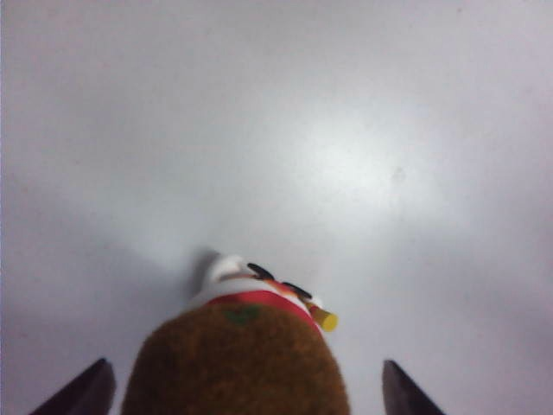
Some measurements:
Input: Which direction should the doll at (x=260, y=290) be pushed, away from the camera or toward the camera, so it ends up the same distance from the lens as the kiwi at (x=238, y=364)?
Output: toward the camera
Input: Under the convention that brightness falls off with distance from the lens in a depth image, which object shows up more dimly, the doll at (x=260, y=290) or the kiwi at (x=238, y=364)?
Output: the doll
